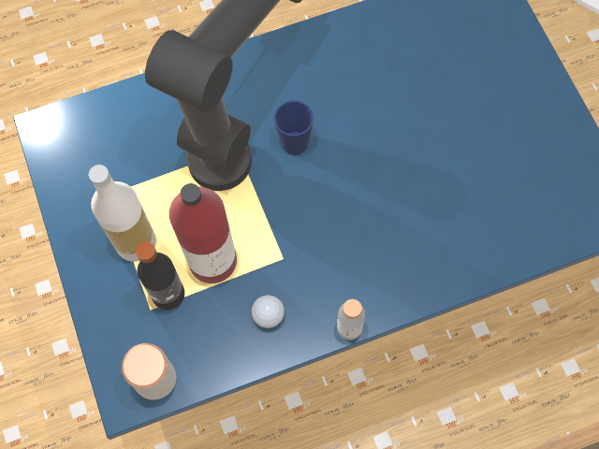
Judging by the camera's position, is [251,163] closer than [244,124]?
No

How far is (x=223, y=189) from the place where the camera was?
5.459 feet

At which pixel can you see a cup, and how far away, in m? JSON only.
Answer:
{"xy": [293, 123], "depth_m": 1.688}

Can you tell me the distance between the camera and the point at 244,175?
1.66 m

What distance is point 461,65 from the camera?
1765mm

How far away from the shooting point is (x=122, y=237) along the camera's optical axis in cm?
150.7

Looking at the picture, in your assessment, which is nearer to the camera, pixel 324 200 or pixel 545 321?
pixel 324 200

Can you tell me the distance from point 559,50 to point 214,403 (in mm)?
1398

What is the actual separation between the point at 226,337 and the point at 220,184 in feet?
0.92

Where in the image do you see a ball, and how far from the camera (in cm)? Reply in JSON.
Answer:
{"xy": [268, 311], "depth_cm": 153.1}

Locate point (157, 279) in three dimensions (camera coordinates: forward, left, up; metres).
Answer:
(1.449, 0.229, -0.089)

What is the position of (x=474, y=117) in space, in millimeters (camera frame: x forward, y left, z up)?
(1722, -336, 206)

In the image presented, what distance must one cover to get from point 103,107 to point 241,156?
31.9cm

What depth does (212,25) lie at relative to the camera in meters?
1.36

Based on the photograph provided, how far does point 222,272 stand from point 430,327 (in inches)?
34.79

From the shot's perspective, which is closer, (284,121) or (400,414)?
(284,121)

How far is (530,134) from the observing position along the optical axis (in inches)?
67.21

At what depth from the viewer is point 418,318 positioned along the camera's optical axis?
1580mm

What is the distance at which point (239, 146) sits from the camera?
1.58 meters
